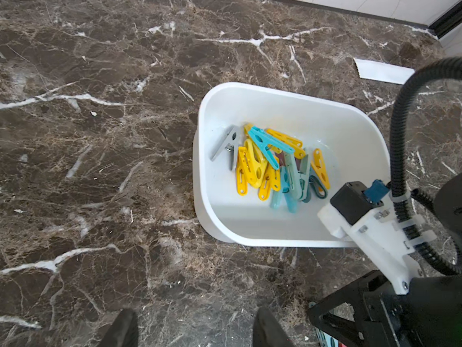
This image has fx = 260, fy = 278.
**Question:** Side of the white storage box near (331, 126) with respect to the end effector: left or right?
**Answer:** Right

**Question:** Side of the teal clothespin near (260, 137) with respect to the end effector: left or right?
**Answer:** Right

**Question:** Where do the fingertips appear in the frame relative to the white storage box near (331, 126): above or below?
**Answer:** Below

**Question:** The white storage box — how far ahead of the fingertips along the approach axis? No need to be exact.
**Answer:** 0.27 meters

